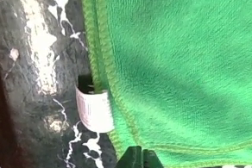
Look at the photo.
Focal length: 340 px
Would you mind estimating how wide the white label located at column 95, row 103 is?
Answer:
1.9 cm
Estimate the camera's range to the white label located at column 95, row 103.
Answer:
19.2 cm
